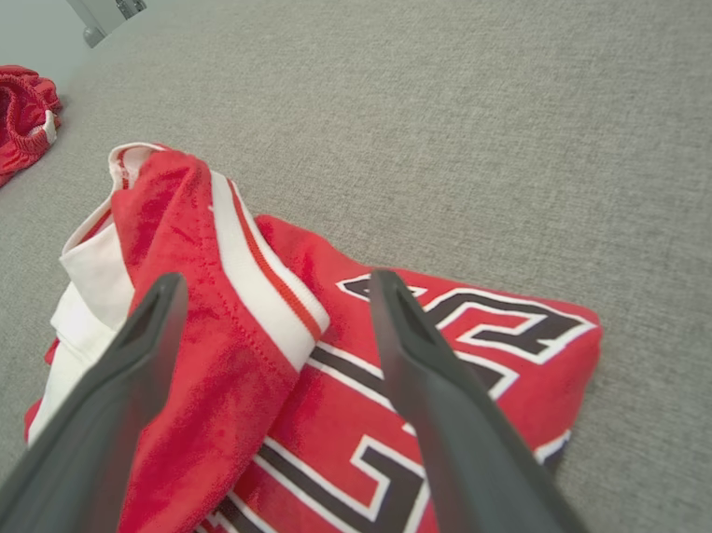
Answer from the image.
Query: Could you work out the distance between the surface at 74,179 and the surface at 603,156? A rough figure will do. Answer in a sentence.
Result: In the real scene, the surface at 74,179 and the surface at 603,156 are separated by 33 cm, point to point.
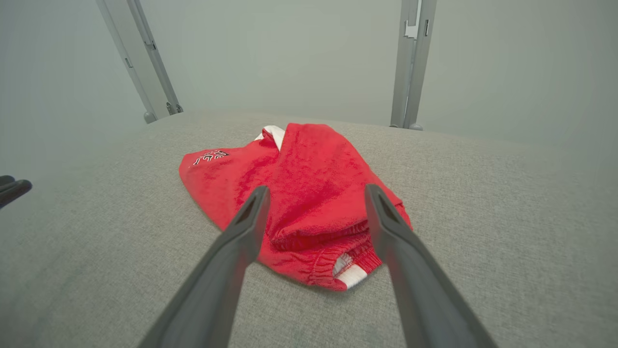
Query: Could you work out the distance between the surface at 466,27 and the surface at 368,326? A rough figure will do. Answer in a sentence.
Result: In the real scene, the surface at 466,27 and the surface at 368,326 are separated by 65 cm, point to point.
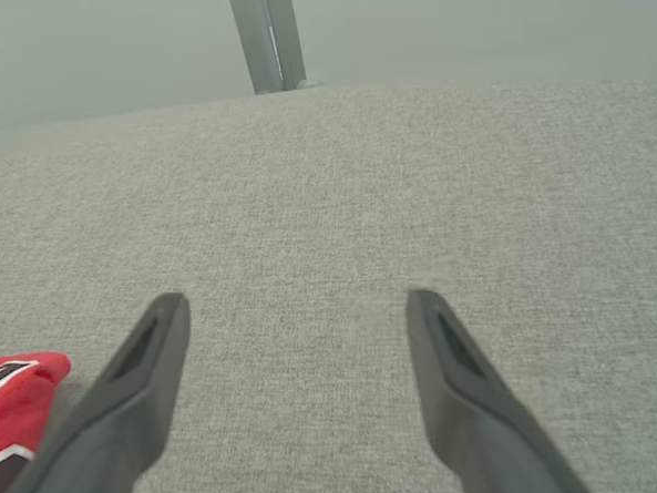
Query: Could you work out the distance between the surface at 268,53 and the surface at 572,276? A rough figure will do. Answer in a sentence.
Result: In the real scene, the surface at 268,53 and the surface at 572,276 are separated by 58 cm, point to point.
